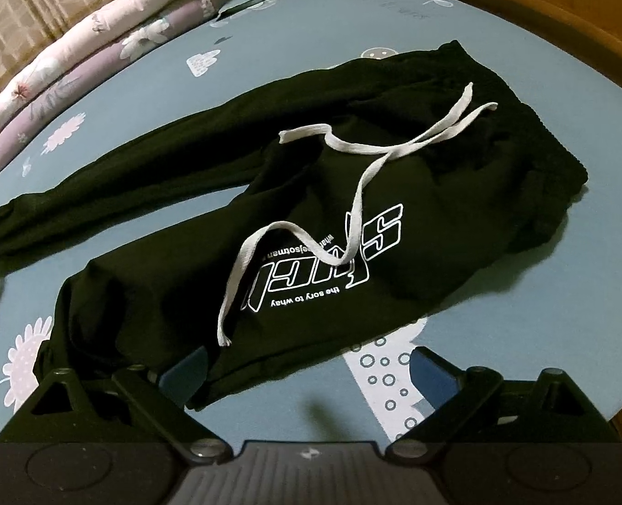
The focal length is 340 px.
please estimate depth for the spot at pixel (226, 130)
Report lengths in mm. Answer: about 305 millimetres
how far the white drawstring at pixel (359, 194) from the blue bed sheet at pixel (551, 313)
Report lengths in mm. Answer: about 165 millimetres
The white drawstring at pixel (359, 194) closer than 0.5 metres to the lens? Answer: yep
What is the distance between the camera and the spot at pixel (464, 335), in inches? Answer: about 8.2 inches
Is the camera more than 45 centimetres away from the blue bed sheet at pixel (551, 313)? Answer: nope
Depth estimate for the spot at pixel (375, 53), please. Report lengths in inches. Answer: about 17.0 inches
